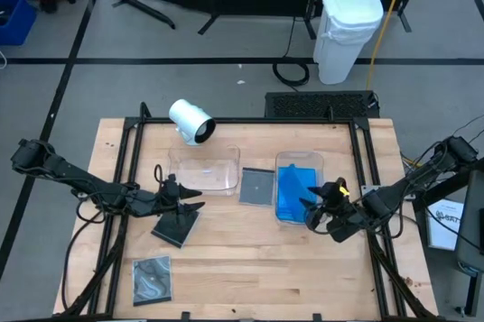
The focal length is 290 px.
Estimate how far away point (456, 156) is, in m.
0.721
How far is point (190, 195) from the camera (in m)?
0.897
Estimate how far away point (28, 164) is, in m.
0.728
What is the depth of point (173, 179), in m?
0.875
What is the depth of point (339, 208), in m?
0.772
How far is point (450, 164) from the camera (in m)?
0.673
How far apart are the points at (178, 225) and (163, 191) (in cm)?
10.3
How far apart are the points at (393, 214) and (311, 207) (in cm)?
20.5
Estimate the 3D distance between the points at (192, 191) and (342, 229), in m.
0.443
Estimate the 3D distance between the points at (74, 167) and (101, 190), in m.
0.090
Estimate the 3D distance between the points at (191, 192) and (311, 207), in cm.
36.0
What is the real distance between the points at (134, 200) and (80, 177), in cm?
15.7
